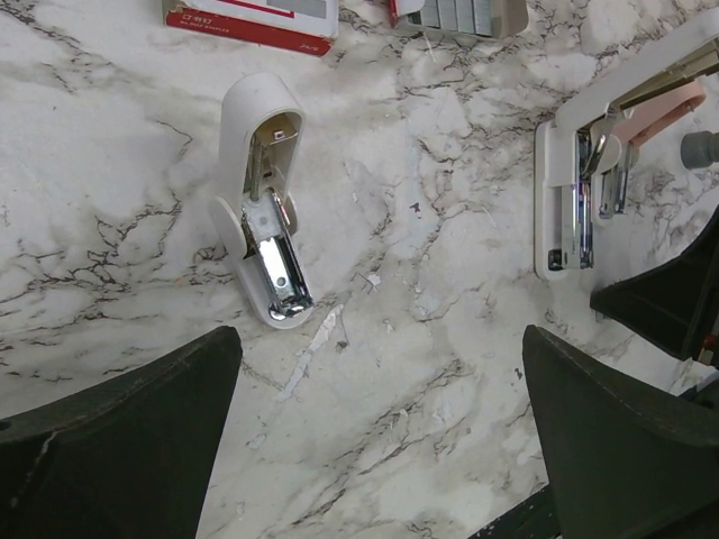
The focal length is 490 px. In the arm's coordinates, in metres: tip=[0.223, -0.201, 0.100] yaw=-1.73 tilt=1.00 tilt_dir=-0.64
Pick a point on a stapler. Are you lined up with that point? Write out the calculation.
Stapler: pixel (261, 115)
Where the gripper would land if lowered vertically: (286, 315)
Error right in the picture ≈ -0.030 m
Error up in the picture ≈ 0.066 m
Picture right, in the arm's axes = (cos(yaw), sin(yaw)) = (cos(-1.73), sin(-1.73)) = (-0.159, -0.987)
Picture up, in the arm's axes = (-sin(yaw), cos(yaw)) = (0.987, -0.159)
Move = error right × picture right + error up × picture up = -0.030 × (-0.159, -0.987) + 0.066 × (0.987, -0.159) = (0.070, 0.019) m
Goal = tip + move = (0.223, -0.201) + (0.070, 0.019) = (0.293, -0.182) m
Length of the move = √(0.070² + 0.019²) = 0.073 m
Lined up (within 0.02 m)? 0.073 ≥ 0.02, so no
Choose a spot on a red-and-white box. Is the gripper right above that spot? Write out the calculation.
Red-and-white box: pixel (294, 25)
Where the gripper would land if lowered vertically: (286, 315)
Error right in the picture ≈ 0.003 m
Error up in the picture ≈ 0.122 m
Picture right, in the arm's axes = (cos(yaw), sin(yaw)) = (cos(-1.73), sin(-1.73)) = (-0.159, -0.987)
Picture up, in the arm's axes = (-sin(yaw), cos(yaw)) = (0.987, -0.159)
Move = error right × picture right + error up × picture up = 0.003 × (-0.159, -0.987) + 0.122 × (0.987, -0.159) = (0.120, -0.022) m
Goal = tip + move = (0.223, -0.201) + (0.120, -0.022) = (0.343, -0.223) m
Length of the move = √(0.120² + (-0.022)²) = 0.122 m
Lined up (within 0.02 m)? 0.122 ≥ 0.02, so no
